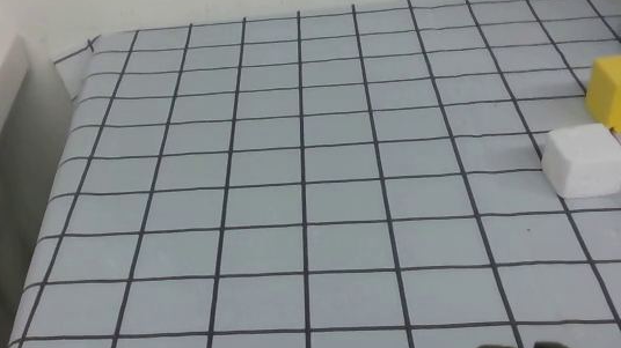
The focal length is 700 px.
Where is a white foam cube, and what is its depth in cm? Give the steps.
Pixel: (581, 163)
Opposite edges: (581, 125), (581, 197)
Apparent size = 197 − 125 = 72 px
True size ≈ 4.2 cm
Distance = focal length × true size ÷ apparent size = 700 × 4.2 ÷ 72 = 40.8 cm
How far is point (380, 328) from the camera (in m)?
0.338
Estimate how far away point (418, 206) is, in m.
0.406
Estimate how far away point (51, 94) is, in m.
0.678
